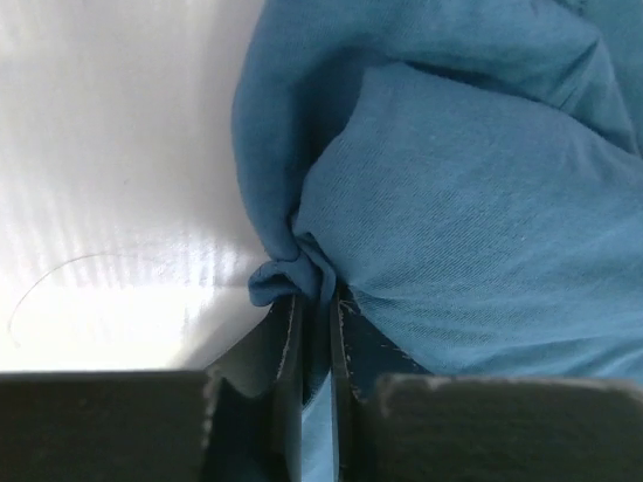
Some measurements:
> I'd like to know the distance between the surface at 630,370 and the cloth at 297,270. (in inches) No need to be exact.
approx. 6 in
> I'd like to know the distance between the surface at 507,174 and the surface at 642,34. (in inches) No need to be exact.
approx. 2 in
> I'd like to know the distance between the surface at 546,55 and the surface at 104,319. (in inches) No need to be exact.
approx. 6 in
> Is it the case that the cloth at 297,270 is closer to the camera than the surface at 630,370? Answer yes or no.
yes
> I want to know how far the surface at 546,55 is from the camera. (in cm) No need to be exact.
approx. 12 cm
